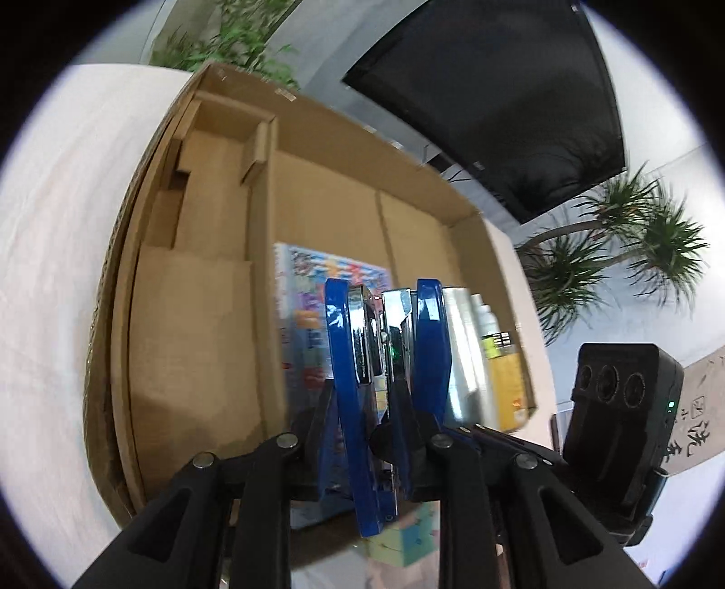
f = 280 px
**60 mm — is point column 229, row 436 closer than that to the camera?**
Nope.

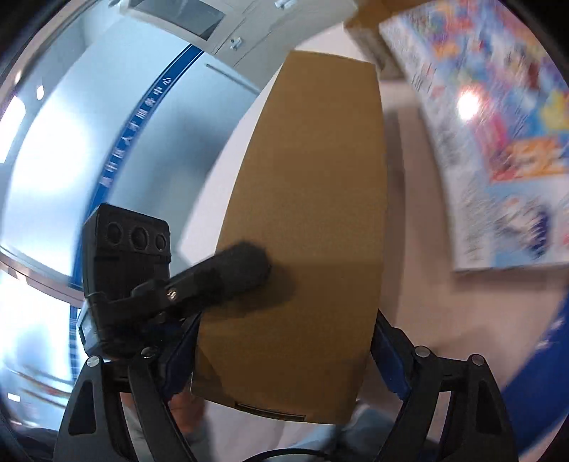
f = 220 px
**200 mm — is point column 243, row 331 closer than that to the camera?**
Yep.

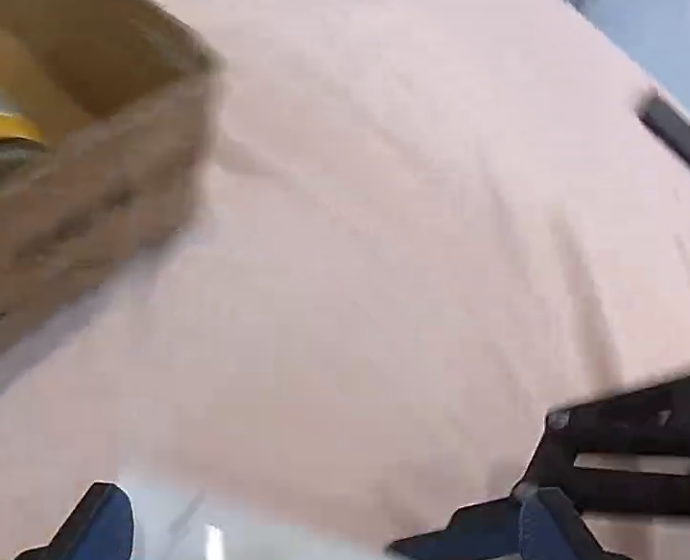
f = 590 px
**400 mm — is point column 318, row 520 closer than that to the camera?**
Yep.

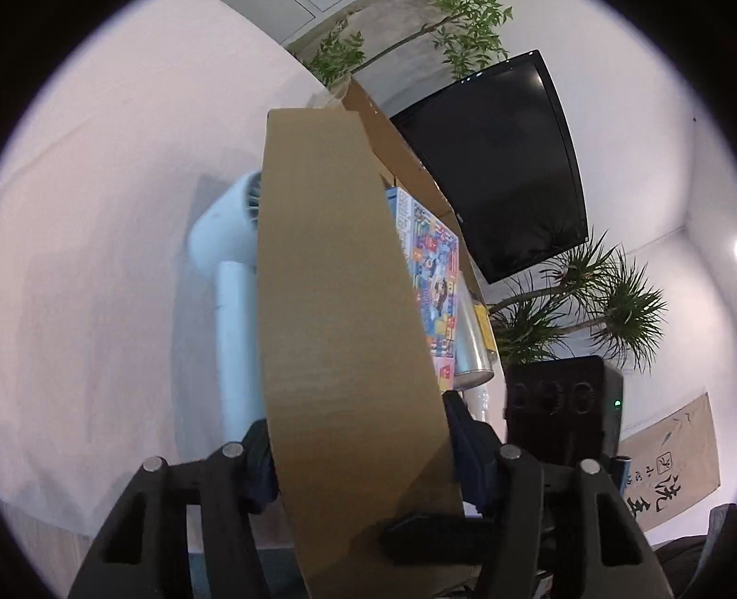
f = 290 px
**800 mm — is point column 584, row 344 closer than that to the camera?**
Nope.

